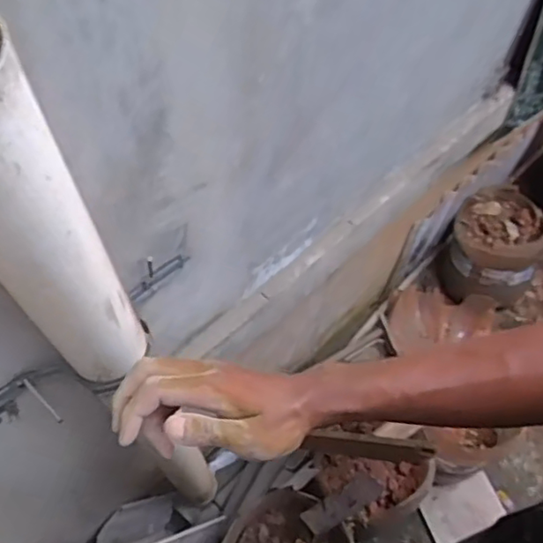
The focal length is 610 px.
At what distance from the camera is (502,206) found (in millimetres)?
1723

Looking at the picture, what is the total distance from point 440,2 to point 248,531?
1007 millimetres

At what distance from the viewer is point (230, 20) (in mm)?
491

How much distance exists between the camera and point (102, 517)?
116.0 cm

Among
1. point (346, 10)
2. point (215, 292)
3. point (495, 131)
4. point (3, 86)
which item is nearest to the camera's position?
point (3, 86)

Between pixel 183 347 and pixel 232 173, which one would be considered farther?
pixel 183 347

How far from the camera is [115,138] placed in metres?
0.48

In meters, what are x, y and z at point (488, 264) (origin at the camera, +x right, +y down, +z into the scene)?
(0.582, -0.020, 1.642)

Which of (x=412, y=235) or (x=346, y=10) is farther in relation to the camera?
(x=412, y=235)

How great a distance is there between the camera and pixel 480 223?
1.71 metres

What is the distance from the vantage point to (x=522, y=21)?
1060 mm

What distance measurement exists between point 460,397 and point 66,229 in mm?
301

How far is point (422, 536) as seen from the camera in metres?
1.45

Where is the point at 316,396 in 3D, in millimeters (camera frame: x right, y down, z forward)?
(33, 92, 450)

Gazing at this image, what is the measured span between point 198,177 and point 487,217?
130.2 cm

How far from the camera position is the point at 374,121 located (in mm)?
910

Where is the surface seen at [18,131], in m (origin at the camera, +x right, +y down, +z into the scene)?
(-0.126, -0.070, 0.307)

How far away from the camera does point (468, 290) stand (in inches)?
69.09

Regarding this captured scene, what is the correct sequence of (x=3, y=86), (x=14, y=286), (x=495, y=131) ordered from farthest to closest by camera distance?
1. (x=495, y=131)
2. (x=14, y=286)
3. (x=3, y=86)

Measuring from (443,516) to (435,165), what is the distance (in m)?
0.87

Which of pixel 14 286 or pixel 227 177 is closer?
pixel 14 286

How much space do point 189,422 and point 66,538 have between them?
855mm

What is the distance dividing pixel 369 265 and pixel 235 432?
1260 mm
